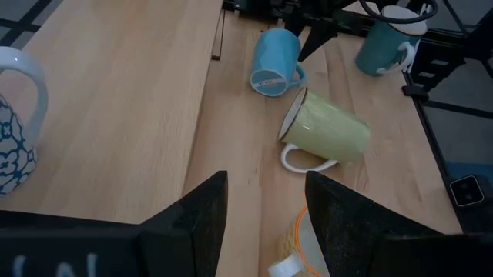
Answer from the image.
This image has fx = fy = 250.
Q: my fingertips and the handle at x=16, y=61: how far apart? Round it. Tell me briefly.
A: About 16 cm from the handle at x=16, y=61.
Q: Q: lateral offset of the blue-patterned mug at x=18, y=137 from the end effector's fingertips. Round it. Tell me briefly.
A: Best guess: 17 cm left.
Q: gripper pushed 16 cm where it points... still short of the blue-patterned mug at x=18, y=137?
A: No
